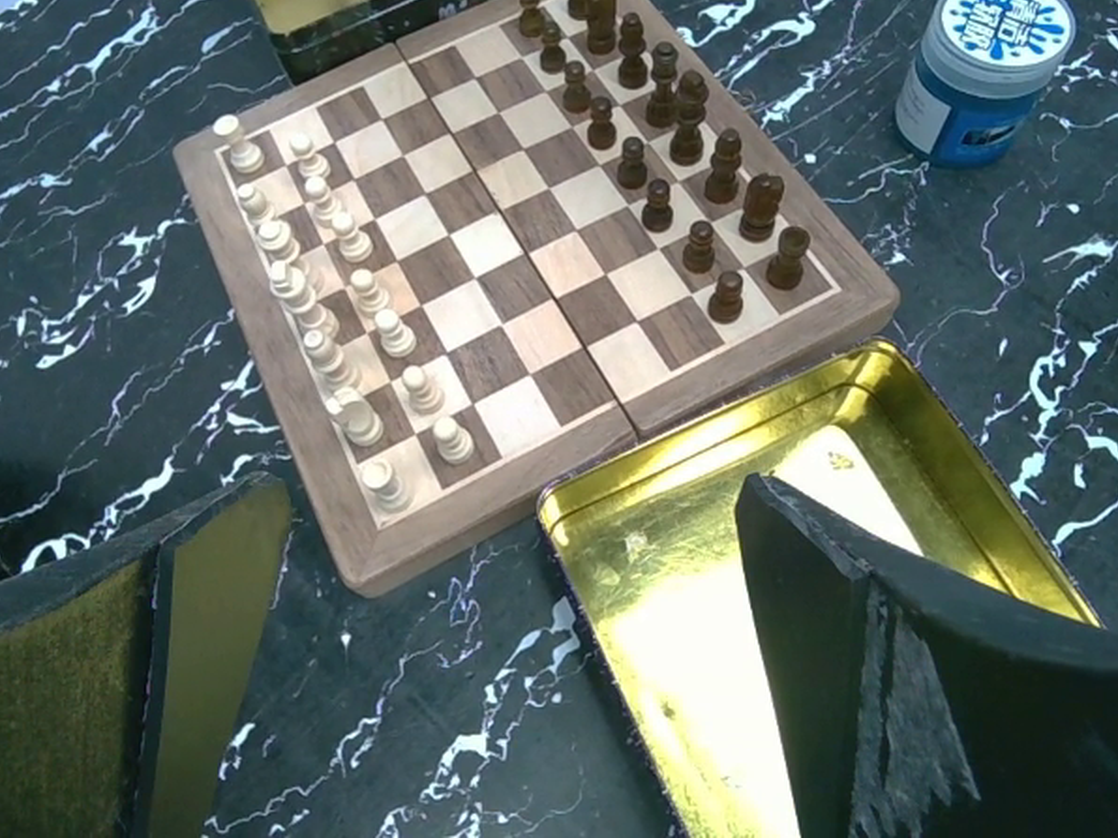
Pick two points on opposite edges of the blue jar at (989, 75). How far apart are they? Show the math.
Real size ≈ 6.1 cm
Endpoints: (924, 39), (1035, 101)
Apparent size = √((1035 - 924)² + (101 - 39)²) = 127 px
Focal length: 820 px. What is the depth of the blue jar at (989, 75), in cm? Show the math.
Distance from the camera = focal length · real size / apparent size = 820 · 6.1 / 127 = 39.4 cm
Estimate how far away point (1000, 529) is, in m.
0.322
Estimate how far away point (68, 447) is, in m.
0.418
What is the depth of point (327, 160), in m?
0.447
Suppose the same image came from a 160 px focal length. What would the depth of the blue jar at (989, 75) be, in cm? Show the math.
Distance from the camera = focal length · real size / apparent size = 160 · 6.1 / 127 = 7.7 cm
